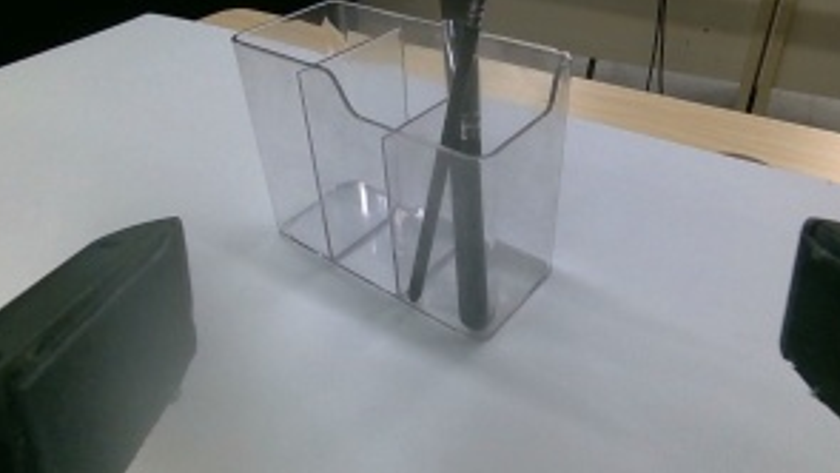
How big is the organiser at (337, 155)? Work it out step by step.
Real size ≈ 13.4 cm
Edges: (253, 132), (556, 201)
Apparent size = √((556 − 253)² + (201 − 132)²) = 311 px
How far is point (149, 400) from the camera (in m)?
0.08
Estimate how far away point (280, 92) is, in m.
0.24
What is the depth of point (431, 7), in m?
1.67
